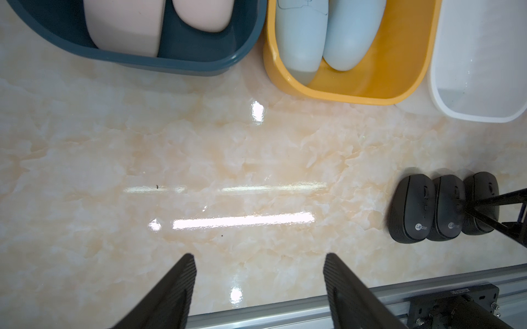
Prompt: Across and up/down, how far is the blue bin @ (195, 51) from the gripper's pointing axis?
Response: left by 68 millimeters; up by 96 millimeters

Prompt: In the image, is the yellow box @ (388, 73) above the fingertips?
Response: yes

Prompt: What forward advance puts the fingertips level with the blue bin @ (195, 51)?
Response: 154 millimeters

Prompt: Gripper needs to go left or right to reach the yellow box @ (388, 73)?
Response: right

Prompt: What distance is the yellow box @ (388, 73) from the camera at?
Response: 210 millimeters

